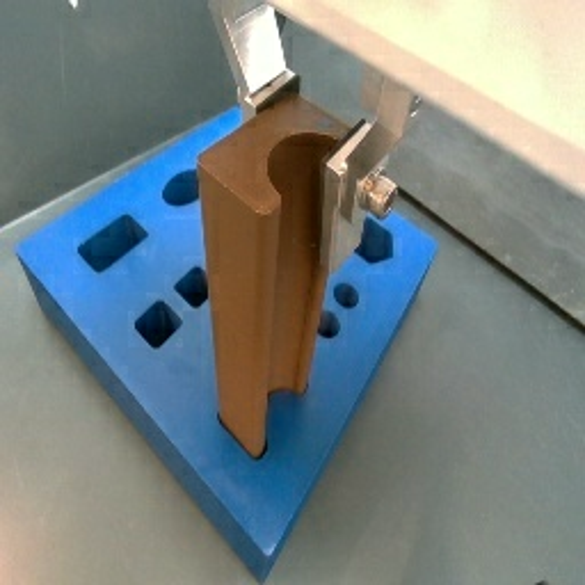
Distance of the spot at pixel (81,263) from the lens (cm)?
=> Close to 24 centimeters.
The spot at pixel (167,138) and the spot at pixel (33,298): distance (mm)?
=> 198 millimeters or so.
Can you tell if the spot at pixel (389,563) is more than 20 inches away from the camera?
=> Nope
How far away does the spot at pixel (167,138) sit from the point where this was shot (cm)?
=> About 41 centimeters from the camera.
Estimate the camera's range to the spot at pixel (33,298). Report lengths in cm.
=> I'd say 28 centimeters.
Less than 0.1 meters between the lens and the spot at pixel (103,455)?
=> Nope
